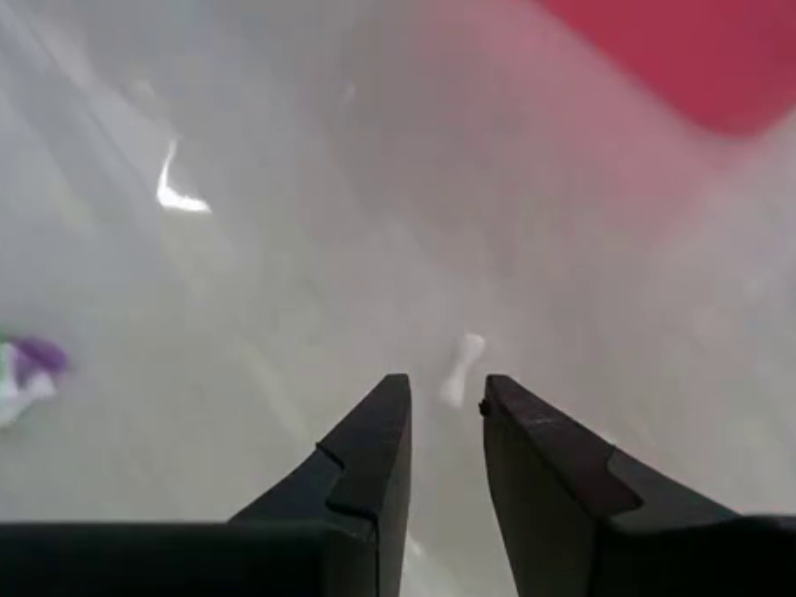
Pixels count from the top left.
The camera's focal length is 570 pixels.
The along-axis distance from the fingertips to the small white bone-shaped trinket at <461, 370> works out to 74 millimeters.
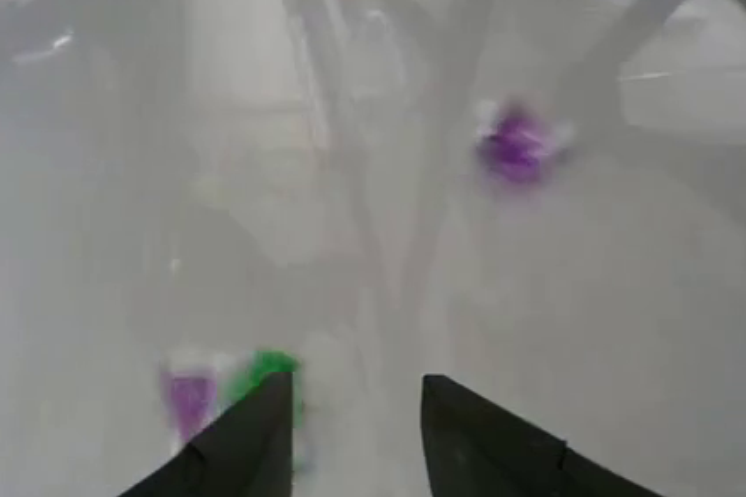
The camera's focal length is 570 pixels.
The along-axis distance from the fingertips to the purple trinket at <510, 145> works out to 124 millimeters.
